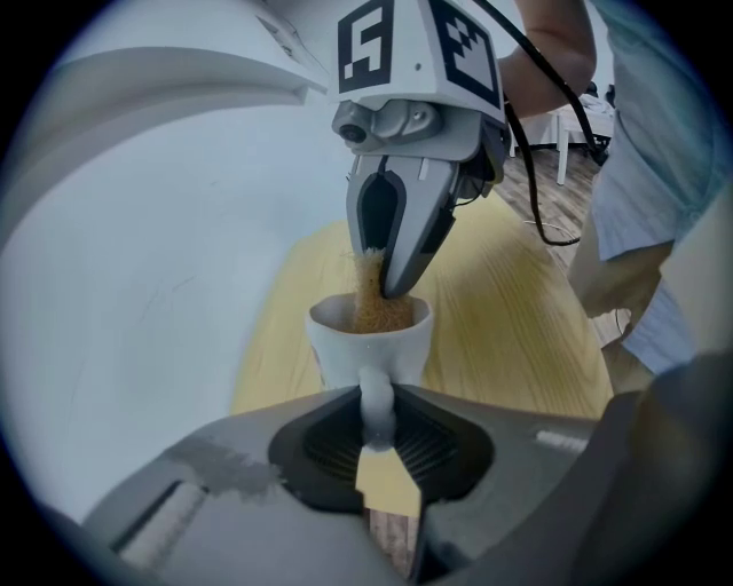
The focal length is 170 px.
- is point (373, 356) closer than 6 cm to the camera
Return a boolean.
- False
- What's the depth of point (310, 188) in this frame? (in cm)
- The camera is 67.9 cm from point (310, 188).
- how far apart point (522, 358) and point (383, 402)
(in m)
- 0.148 m or so.
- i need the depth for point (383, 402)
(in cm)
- Depth: 8.5 cm.
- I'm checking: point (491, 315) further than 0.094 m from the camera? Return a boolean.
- True
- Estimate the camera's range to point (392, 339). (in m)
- About 0.107 m.
